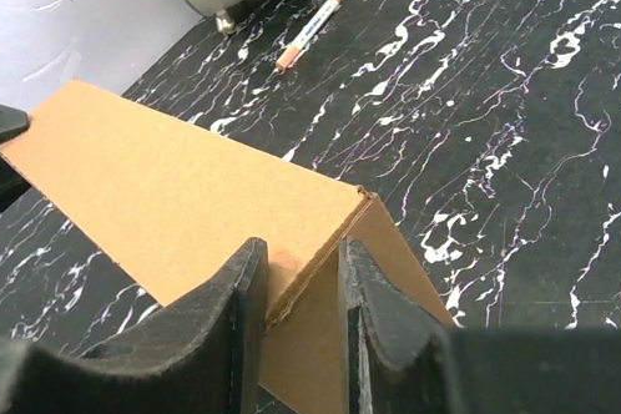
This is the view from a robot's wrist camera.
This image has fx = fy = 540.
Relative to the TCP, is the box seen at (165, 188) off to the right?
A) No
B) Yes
A
